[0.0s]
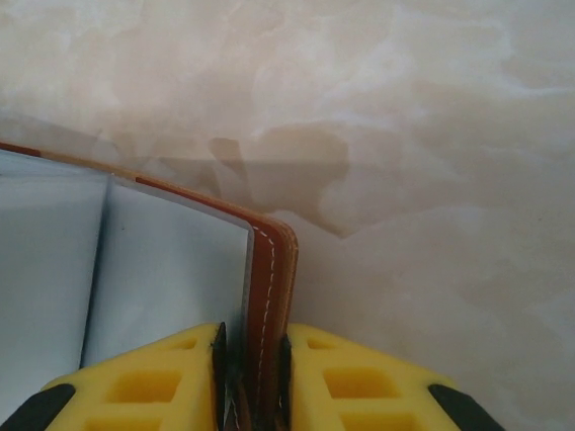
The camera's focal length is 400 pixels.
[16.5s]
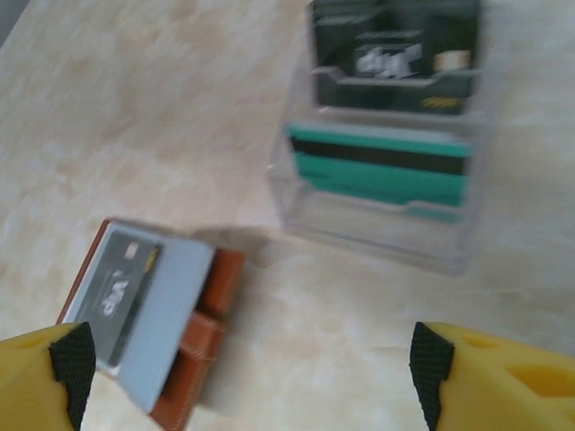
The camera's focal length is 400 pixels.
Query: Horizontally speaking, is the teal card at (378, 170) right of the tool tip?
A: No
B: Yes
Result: B: Yes
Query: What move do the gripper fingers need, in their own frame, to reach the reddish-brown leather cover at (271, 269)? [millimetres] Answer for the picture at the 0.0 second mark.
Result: right: 4 millimetres / up: 18 millimetres / forward: 5 millimetres
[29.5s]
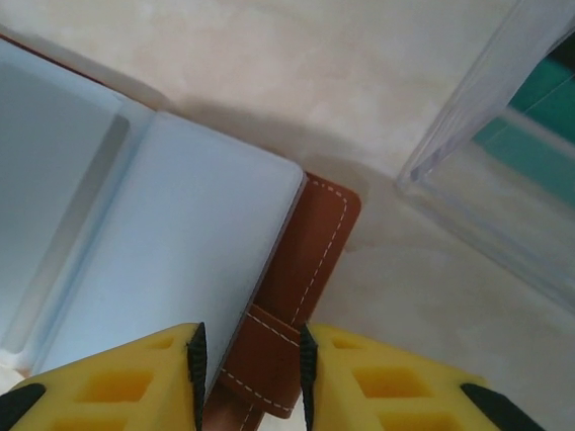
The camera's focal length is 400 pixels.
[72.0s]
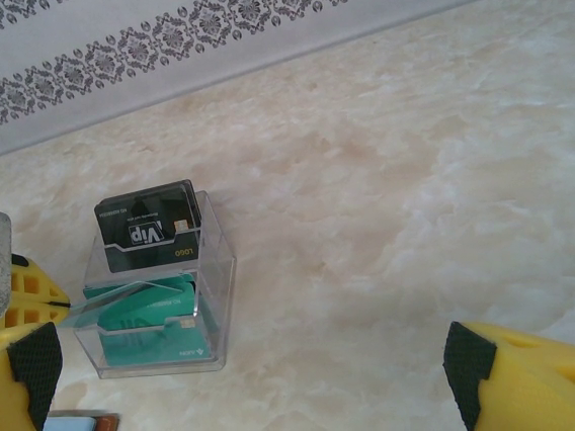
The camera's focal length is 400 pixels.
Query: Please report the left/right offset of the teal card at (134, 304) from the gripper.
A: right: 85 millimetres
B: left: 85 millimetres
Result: B: left: 85 millimetres
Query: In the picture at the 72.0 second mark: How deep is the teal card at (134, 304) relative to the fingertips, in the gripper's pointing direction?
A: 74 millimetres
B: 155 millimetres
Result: B: 155 millimetres
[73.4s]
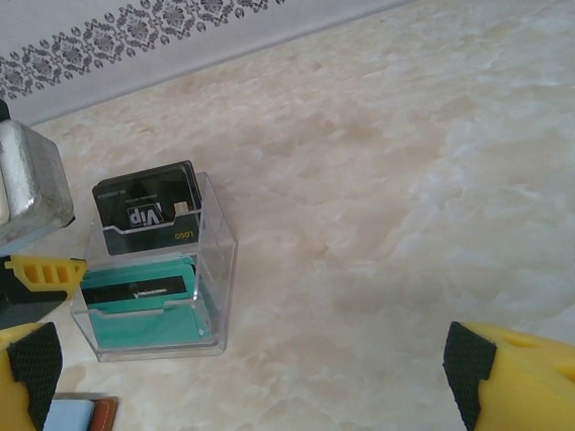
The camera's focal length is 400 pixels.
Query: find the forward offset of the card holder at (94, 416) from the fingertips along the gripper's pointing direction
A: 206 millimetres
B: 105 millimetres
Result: B: 105 millimetres
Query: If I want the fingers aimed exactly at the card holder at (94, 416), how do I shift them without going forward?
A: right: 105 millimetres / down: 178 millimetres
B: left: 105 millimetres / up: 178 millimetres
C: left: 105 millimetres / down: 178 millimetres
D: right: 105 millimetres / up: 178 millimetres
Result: C: left: 105 millimetres / down: 178 millimetres
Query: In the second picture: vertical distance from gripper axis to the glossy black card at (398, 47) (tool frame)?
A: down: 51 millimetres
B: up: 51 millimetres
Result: B: up: 51 millimetres
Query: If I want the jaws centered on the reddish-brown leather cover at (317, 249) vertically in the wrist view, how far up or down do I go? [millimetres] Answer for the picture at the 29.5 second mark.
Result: up: 9 millimetres
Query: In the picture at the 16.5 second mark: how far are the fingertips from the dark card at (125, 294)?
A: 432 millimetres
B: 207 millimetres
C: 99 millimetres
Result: B: 207 millimetres
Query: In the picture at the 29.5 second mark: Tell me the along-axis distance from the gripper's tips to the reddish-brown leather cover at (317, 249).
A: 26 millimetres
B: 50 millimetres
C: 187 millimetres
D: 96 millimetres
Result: A: 26 millimetres
